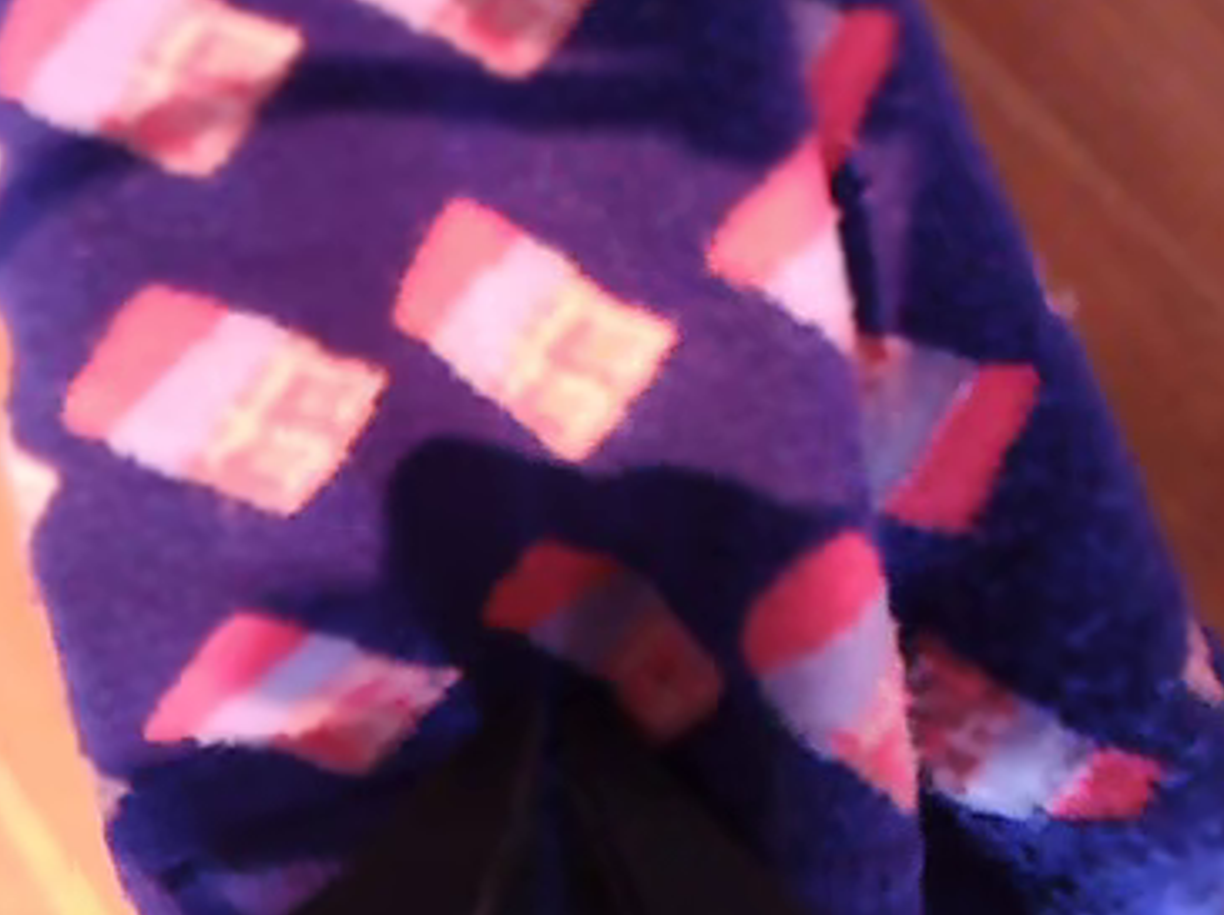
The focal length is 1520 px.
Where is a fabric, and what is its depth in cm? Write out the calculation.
Location: (497, 253)
Edge pixels: (15, 441), (994, 182)
Apparent size = sqrt((994 - 15)^2 + (441 - 182)^2) = 1013 px
Physical size ≈ 8.2 cm
Depth = focal length * physical size / apparent size = 1520 * 8.2 / 1013 = 12.3 cm
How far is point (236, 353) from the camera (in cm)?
12.3
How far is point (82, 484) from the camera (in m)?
0.126
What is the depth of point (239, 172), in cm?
12.1
